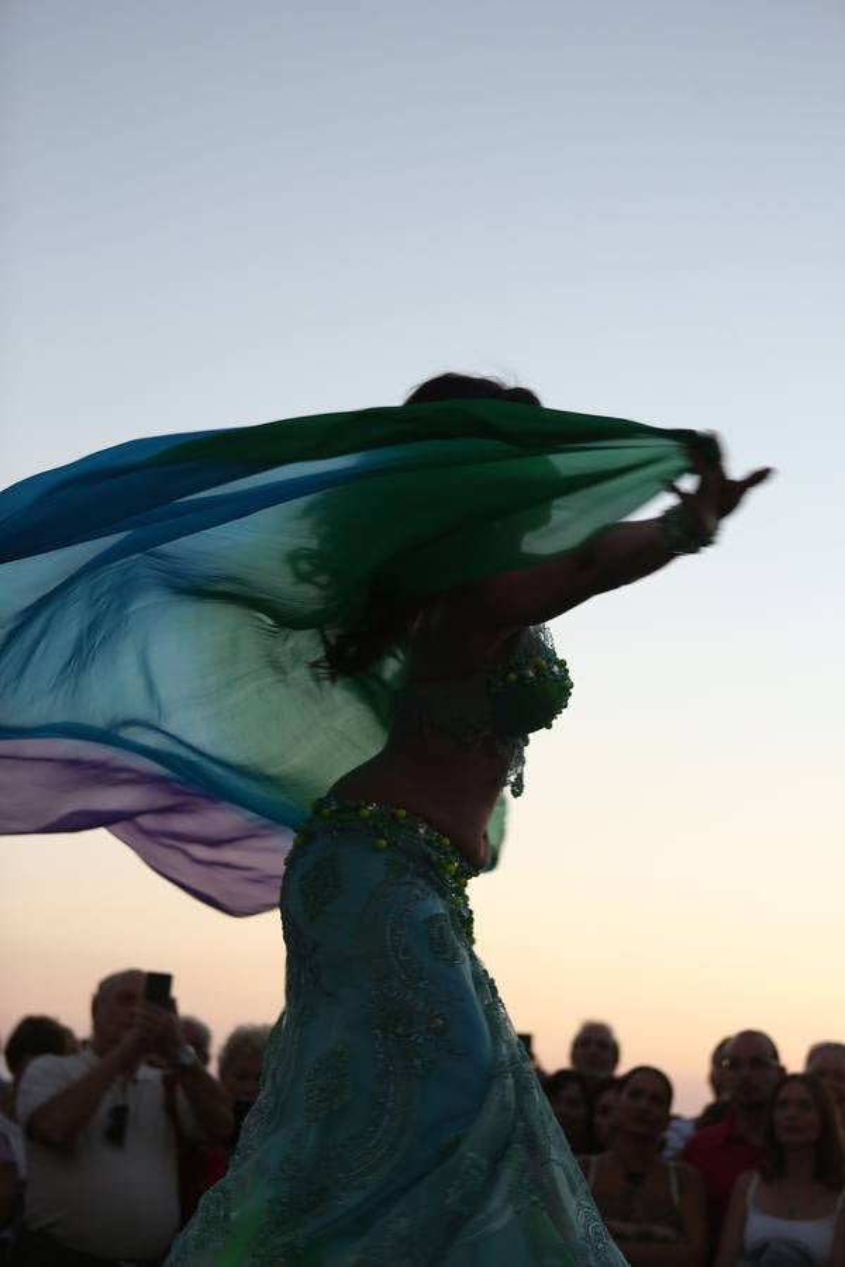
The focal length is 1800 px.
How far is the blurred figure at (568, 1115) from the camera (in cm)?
670.3
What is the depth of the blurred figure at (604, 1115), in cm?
664.8
